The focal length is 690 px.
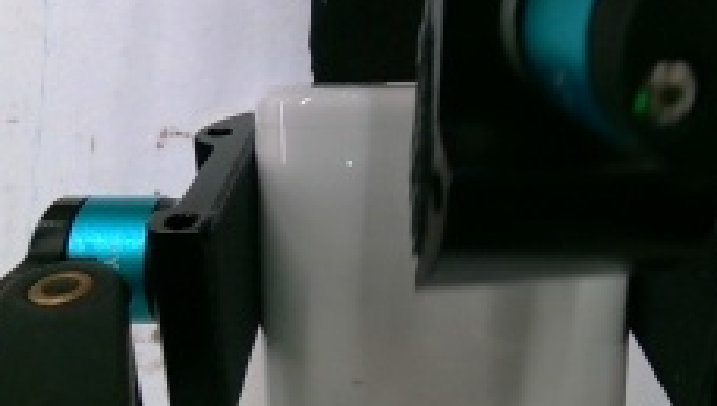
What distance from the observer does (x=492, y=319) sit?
79mm

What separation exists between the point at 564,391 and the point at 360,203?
0.03m

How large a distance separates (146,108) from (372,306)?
0.747ft

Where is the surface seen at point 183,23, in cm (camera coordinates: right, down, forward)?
(-7.3, -7.5, 28.2)

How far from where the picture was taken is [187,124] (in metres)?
0.28

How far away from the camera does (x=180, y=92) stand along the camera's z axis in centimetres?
28.0

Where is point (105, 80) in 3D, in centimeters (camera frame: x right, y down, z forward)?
(-10.6, -5.2, 28.6)

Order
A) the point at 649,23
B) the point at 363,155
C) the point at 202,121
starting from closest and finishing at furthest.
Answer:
1. the point at 649,23
2. the point at 363,155
3. the point at 202,121

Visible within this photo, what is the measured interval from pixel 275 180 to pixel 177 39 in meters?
0.23

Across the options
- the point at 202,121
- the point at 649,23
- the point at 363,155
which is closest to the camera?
the point at 649,23

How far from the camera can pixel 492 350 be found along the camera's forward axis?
0.08m

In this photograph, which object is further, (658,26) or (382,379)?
(382,379)

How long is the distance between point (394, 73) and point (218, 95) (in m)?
0.15

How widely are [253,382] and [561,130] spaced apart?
7.42 inches

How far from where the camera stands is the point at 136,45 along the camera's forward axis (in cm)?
28.5

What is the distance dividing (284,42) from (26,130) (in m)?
0.12

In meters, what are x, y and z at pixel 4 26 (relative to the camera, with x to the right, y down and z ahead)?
(-0.154, -0.077, 0.296)

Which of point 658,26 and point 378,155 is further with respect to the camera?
point 378,155

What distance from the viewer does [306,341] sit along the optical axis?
0.08 m

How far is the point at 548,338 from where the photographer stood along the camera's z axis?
79 mm

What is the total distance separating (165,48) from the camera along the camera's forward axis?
28.3 cm

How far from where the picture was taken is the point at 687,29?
0.179 feet

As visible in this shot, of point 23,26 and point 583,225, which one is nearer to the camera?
point 583,225
